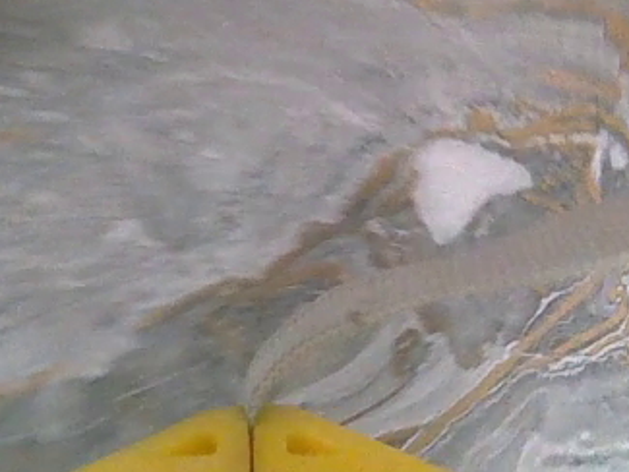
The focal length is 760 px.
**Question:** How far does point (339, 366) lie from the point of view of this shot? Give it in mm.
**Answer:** ~150 mm.

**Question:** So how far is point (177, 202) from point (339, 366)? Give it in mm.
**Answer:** ~45 mm.

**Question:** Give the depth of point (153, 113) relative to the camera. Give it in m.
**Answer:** ~0.147 m.

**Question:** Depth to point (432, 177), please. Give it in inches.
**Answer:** ~5.8 in.

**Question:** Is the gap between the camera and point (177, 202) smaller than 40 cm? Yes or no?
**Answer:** Yes.

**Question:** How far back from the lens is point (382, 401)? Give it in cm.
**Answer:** ~15.0 cm.

